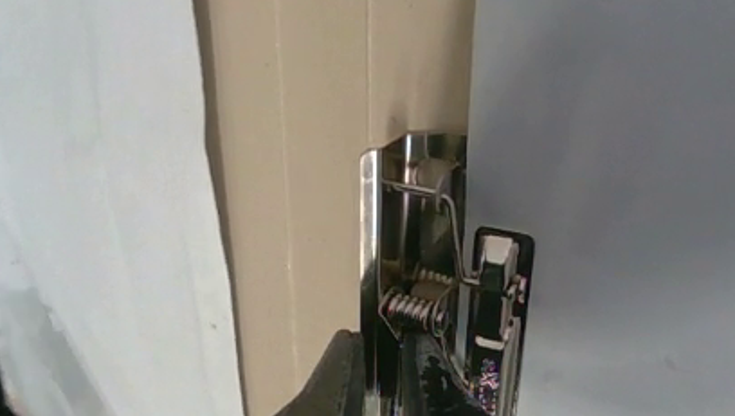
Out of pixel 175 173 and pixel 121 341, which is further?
pixel 121 341

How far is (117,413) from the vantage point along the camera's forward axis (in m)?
0.338

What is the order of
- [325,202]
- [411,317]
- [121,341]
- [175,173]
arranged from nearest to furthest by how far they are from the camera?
[411,317]
[325,202]
[175,173]
[121,341]

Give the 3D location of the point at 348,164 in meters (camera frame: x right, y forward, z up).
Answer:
(-0.004, 0.180, 0.010)

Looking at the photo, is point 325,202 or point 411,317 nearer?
point 411,317

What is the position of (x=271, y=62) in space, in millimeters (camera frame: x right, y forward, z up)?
(-23, 190, 35)

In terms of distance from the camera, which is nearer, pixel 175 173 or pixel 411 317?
pixel 411 317

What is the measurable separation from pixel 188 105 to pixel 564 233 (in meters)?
0.127

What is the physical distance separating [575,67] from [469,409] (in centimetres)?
6.5

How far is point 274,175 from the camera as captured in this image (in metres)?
0.203

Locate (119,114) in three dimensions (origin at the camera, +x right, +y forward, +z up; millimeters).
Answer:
(-82, 260, 31)

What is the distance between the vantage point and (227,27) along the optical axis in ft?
0.657

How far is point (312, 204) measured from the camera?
0.195m

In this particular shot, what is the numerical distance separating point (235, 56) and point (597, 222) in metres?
0.106

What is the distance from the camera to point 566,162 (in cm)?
13.8

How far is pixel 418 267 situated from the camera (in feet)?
0.457

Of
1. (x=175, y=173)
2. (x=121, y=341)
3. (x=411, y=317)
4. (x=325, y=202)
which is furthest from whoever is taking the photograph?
(x=121, y=341)

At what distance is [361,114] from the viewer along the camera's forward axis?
172 mm

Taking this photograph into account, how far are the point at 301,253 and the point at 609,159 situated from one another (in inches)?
3.72

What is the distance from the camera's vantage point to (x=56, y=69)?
28.3 cm

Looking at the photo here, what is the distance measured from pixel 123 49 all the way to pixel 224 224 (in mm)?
65

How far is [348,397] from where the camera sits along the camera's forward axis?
105 millimetres
